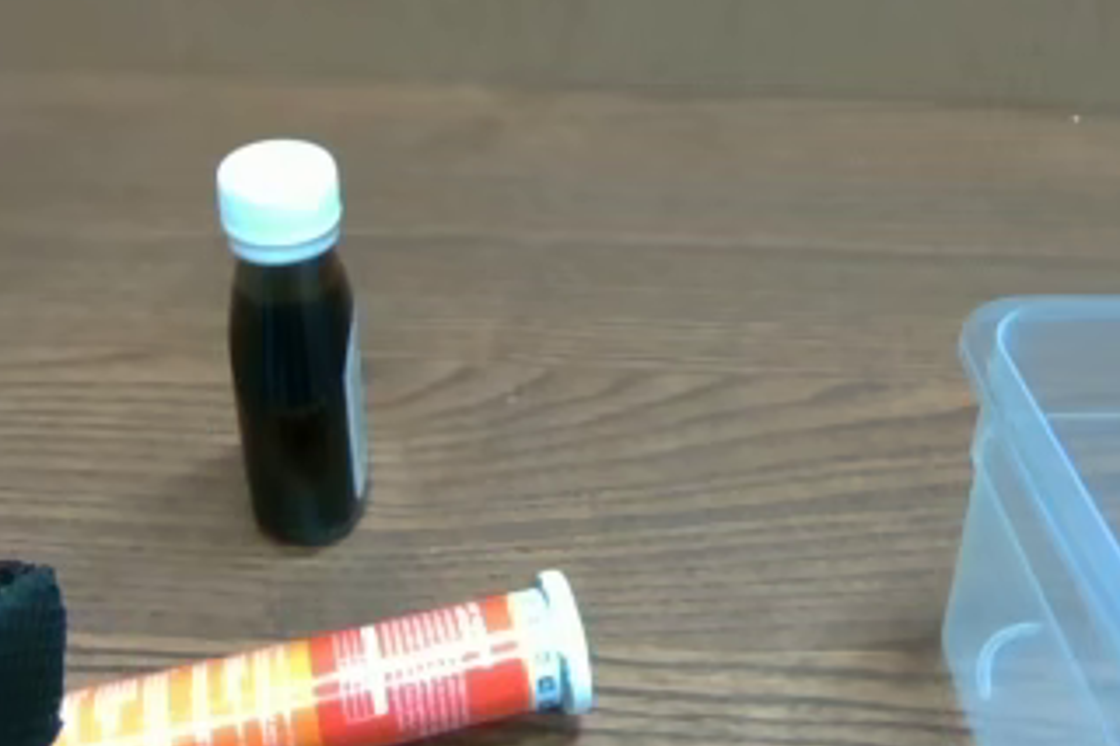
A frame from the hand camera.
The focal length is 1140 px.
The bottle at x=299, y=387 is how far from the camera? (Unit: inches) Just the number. 11.7
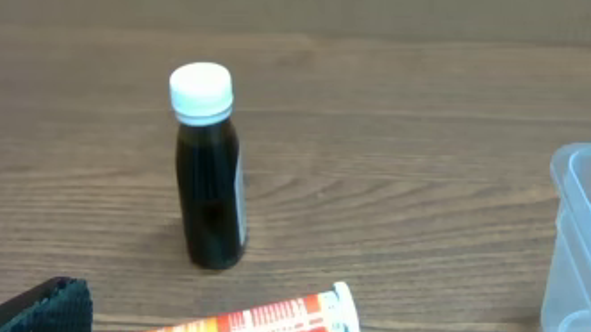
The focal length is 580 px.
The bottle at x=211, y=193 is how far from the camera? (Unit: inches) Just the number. 11.8
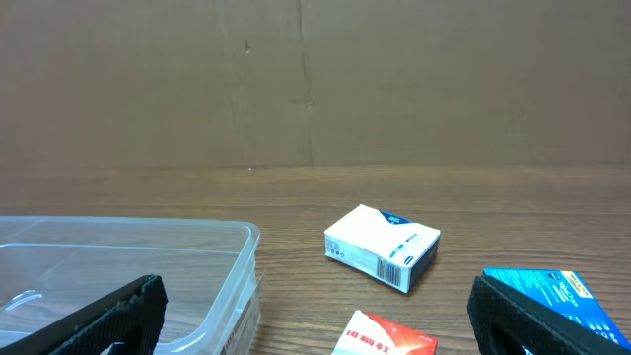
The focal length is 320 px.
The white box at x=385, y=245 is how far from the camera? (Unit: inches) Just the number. 13.5
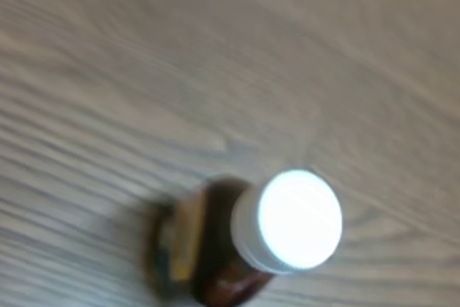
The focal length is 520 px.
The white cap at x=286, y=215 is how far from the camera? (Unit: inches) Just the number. 6.0
